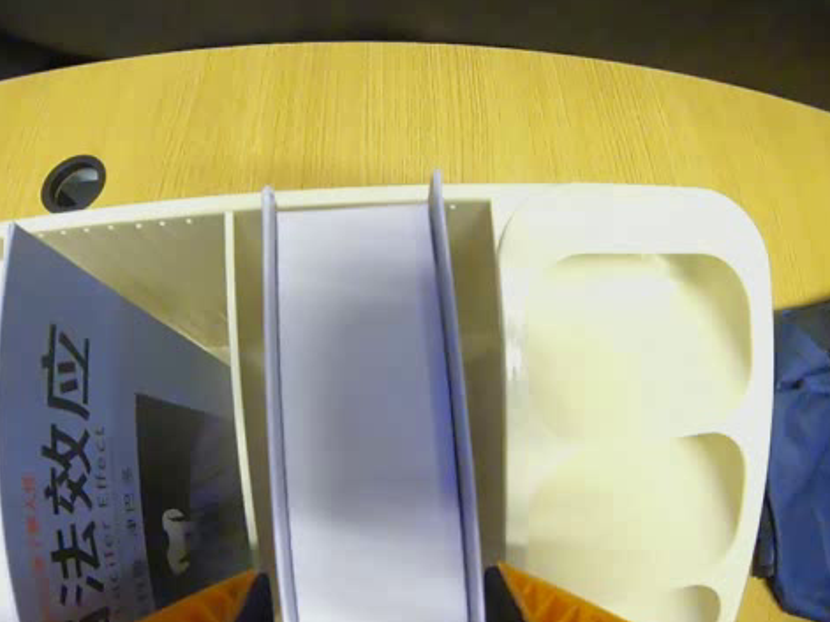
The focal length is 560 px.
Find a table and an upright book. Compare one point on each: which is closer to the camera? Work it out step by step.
Table: at (353, 110), depth ≈ 39.2 cm
Upright book: at (374, 497), depth ≈ 11.6 cm
Depths: 11.6 < 39.2
Closer to the camera: upright book
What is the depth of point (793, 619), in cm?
30.0
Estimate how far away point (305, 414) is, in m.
0.120
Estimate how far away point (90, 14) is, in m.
0.327
